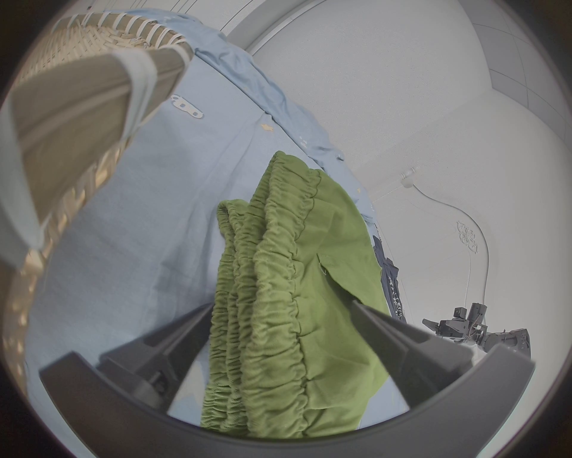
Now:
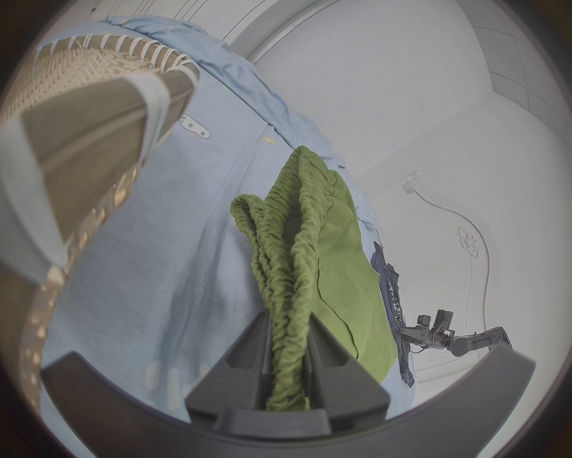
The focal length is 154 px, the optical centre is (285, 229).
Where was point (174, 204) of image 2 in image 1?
[159, 183]
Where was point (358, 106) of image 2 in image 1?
[356, 99]
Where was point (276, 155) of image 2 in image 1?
[274, 142]
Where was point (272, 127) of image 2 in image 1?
[269, 115]
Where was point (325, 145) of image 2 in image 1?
[323, 136]
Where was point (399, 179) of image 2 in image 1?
[397, 173]
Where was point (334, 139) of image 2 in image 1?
[331, 133]
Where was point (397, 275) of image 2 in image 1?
[396, 269]
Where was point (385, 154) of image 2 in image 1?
[383, 148]
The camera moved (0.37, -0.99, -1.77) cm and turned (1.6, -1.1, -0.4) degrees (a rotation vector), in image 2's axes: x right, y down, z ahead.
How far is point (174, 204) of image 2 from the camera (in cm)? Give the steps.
Same point in image 1: (159, 183)
Lens distortion: too large to triangulate
Depth ≈ 10.3 cm
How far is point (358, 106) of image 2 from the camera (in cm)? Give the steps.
Same point in image 1: (356, 99)
Lens distortion: too large to triangulate
Depth ≈ 109.6 cm
